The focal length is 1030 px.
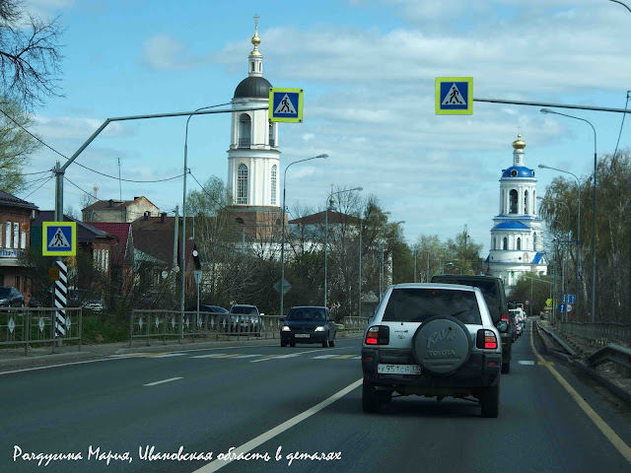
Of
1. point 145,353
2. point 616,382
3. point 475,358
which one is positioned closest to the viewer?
point 475,358

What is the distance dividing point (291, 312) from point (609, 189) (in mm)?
41744

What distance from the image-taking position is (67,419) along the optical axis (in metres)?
12.4

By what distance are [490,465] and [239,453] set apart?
2.38 m

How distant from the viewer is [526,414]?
549 inches

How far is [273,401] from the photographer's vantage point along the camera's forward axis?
48.4 feet

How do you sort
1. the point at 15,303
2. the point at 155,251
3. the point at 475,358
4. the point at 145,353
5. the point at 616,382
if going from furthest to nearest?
the point at 155,251
the point at 15,303
the point at 145,353
the point at 616,382
the point at 475,358

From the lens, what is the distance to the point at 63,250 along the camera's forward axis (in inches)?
1028

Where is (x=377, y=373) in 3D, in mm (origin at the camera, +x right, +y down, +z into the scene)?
(762, 1701, 12719)

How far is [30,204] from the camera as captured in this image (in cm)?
6619

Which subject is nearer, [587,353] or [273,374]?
[273,374]

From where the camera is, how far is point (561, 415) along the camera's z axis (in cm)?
1398

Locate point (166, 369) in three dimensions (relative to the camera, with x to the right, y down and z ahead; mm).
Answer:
(-3137, 2785, 21594)

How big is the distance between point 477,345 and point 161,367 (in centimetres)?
1109

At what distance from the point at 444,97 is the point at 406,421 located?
11.8m

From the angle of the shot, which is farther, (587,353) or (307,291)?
(307,291)

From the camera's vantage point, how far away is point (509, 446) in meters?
10.7

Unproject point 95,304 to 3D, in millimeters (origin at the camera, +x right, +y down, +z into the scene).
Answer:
(-8493, 2641, 39625)

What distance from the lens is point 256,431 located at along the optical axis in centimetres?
1151

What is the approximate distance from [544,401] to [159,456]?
8.11 metres

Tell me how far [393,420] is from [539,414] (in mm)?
2434

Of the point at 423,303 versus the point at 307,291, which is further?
the point at 307,291

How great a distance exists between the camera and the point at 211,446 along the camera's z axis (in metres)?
10.3
